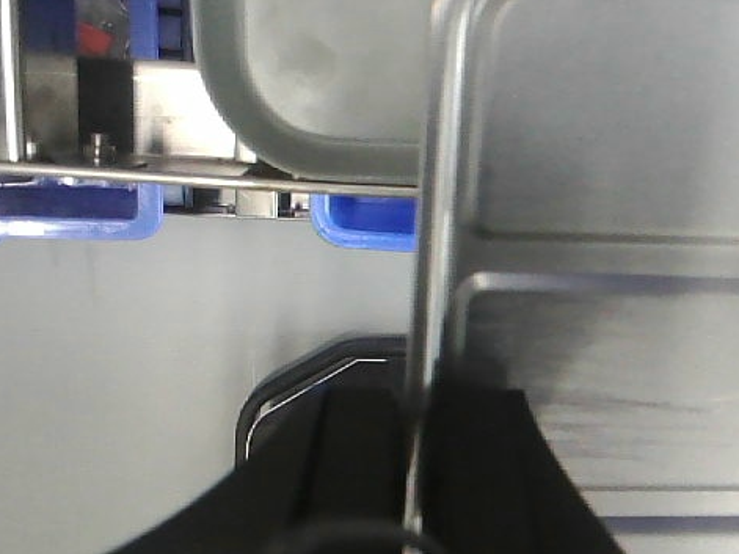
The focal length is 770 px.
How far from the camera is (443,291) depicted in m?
0.123

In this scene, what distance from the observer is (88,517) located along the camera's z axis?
0.949 meters

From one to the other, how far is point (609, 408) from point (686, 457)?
1.9 cm

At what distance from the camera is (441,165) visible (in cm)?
11.8

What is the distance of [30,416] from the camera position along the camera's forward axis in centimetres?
95.8

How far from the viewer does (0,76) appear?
0.225 meters

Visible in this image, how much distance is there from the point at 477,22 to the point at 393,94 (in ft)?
0.408

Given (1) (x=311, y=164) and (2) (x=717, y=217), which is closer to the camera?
(2) (x=717, y=217)

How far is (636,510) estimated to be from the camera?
143 mm

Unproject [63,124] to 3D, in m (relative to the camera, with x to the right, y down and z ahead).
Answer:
(-0.097, -0.048, 0.252)

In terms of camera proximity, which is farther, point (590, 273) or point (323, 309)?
point (323, 309)

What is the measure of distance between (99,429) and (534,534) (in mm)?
949

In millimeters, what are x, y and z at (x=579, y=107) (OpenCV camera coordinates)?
(33, -27, 121)

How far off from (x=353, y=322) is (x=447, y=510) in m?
0.931

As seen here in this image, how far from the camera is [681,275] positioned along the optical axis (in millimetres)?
131

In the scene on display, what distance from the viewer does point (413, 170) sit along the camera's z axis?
0.791ft

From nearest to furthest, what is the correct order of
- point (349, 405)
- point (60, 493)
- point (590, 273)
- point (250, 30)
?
1. point (349, 405)
2. point (590, 273)
3. point (250, 30)
4. point (60, 493)
